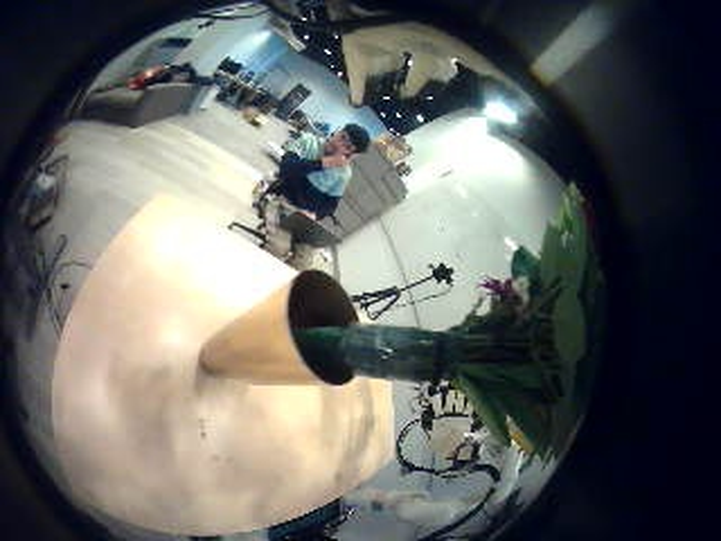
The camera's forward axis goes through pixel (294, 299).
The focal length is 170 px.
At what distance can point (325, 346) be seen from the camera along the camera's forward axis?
14.4 cm

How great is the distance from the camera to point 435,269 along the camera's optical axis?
87.2cm

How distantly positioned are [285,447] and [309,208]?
1.301 m

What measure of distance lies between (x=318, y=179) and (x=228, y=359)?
4.036ft

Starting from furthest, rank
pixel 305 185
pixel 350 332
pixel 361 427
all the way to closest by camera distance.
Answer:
1. pixel 305 185
2. pixel 361 427
3. pixel 350 332

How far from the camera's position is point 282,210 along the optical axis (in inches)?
39.54

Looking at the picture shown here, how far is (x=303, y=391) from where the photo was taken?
0.412 metres

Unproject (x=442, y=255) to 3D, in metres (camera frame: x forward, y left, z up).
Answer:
(1.205, -1.319, 0.404)

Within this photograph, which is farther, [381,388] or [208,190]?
[208,190]

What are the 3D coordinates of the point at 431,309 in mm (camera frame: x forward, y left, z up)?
(1159, -1098, -81)

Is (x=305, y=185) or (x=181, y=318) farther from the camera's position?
(x=305, y=185)

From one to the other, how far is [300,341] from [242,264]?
0.324 meters

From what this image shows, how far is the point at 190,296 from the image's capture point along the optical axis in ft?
0.994

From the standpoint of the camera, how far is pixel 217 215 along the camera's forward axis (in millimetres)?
1330

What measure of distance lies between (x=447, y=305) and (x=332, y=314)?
1439 millimetres

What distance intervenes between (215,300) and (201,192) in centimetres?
155.6

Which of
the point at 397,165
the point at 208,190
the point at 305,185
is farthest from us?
the point at 397,165

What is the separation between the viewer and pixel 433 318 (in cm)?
112.0

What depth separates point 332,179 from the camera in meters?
0.988

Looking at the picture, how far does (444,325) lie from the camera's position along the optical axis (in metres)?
1.027

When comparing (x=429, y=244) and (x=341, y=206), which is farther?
(x=341, y=206)

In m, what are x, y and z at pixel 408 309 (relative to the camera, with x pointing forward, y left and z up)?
(1.322, -0.979, -0.087)

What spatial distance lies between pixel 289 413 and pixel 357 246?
7.266ft
